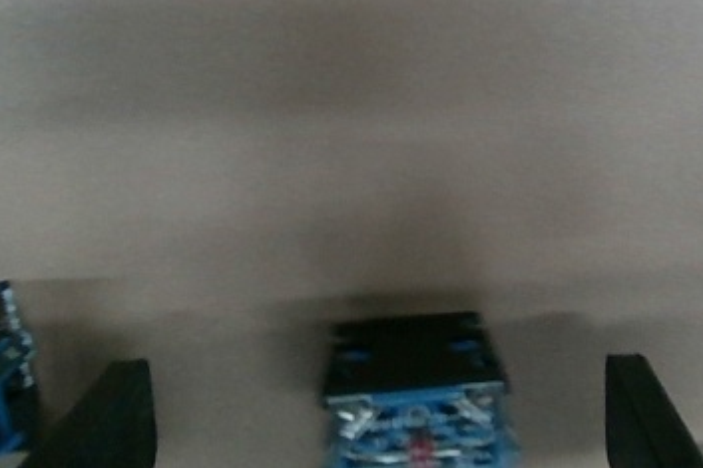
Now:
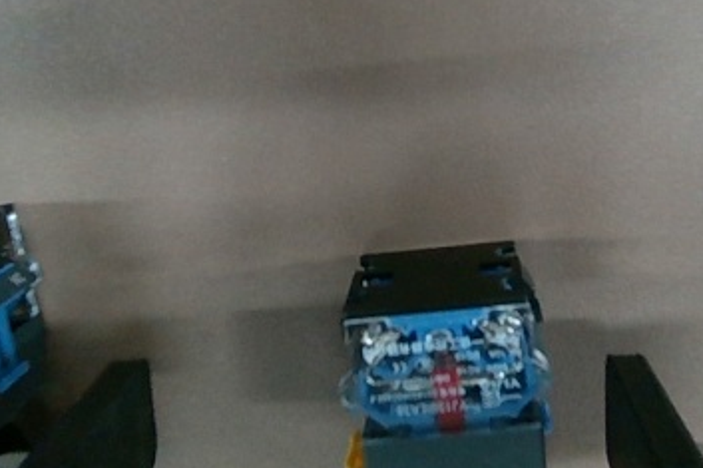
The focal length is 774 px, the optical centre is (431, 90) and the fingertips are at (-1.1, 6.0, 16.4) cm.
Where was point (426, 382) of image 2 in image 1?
[403, 455]
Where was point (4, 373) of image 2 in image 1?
[0, 445]
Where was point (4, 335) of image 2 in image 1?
[0, 408]
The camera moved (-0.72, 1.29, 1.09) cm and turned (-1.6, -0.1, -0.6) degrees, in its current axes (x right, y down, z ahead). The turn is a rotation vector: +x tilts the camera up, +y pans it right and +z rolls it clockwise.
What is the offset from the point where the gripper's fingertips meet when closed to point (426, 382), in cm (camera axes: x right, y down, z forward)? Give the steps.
In image 1: (403, 455)
Lens distortion: small
Without the rotation = (403, 455) rotated by (1.6, 0.1, 0.6) degrees = (401, 429)
Disparity in y = 429 - 382 = 47 px
Pixels from centre = 429 - 90 = 339 px
Depth = (focal length * move down - pixels from centre * move ahead) / disparity = (774 * 1.29 - 339 * 1.09) / 47 = (998.46 - 369.51) / 47 = 628.95 / 47 = 13.4 cm
Right of the camera = (x - centre x) * depth / focal length = (426 - 431) * 13.4 / 774 = -0.1 cm
Down from the camera = (y - centre y) * depth / focal length = (382 - 90) * 13.4 / 774 = 5.1 cm
From the fingertips = (right, down, depth) - fingertips = (-0.1, 5.1, 13.4) - (-1.1, 6.0, 16.4) = (1.0, -0.9, -3.0) cm
Would the fingertips close on that exact spot? maybe
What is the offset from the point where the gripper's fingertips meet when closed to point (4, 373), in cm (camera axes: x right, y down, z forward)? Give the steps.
In image 1: (0, 445)
Lens distortion: small
Without the rotation = (0, 445) rotated by (1.6, 0.1, 0.6) degrees = (3, 414)
Disparity in y = 414 - 373 = 41 px
Pixels from centre = 414 - 90 = 324 px
Depth = (focal length * move down - pixels from centre * move ahead) / disparity = (774 * 1.29 - 324 * 1.09) / 41 = (998.46 - 353.16) / 41 = 645.3 / 41 = 15.7 cm
Right of the camera: about -8.8 cm
Down from the camera: about 5.8 cm
From the fingertips = (right, down, depth) - fingertips = (-8.8, 5.8, 15.7) - (-1.1, 6.0, 16.4) = (-7.7, -0.2, -0.7) cm
Would the fingertips close on that exact spot? no
